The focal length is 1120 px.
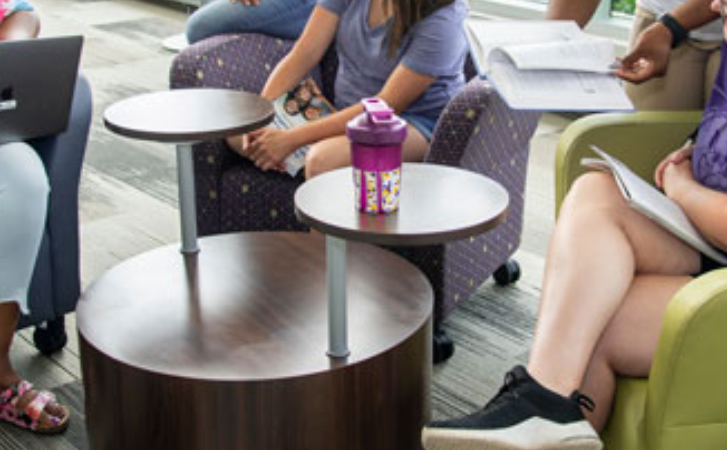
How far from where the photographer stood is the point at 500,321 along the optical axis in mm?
2832

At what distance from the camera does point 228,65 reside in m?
2.92

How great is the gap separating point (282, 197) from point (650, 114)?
3.01 feet

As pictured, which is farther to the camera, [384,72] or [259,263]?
[384,72]

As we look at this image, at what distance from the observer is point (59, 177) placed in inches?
98.7

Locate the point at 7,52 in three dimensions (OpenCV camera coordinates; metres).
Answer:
(-0.70, -0.34, 2.21)

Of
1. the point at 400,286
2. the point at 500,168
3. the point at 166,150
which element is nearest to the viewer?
the point at 400,286

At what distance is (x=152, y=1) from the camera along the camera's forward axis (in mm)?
6486

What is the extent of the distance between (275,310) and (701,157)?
80cm

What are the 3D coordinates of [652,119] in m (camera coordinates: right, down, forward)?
(0.59, -0.22, 2.26)

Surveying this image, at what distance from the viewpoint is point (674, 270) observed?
1893 mm

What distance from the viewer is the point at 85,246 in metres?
3.28

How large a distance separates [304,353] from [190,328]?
226 mm

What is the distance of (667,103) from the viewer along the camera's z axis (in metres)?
2.31

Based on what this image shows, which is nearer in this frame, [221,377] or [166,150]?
[221,377]

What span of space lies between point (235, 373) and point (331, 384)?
15 centimetres

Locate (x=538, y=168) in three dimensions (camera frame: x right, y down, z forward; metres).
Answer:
(0.62, -0.20, 3.96)

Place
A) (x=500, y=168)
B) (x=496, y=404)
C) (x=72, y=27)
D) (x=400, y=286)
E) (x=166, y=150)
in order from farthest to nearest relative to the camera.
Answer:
(x=72, y=27)
(x=166, y=150)
(x=500, y=168)
(x=400, y=286)
(x=496, y=404)

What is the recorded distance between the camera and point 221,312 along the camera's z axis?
2.00 m

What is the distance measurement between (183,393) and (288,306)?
32 centimetres

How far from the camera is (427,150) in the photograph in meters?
2.47

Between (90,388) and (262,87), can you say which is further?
(262,87)

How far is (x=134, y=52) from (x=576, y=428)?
407 cm
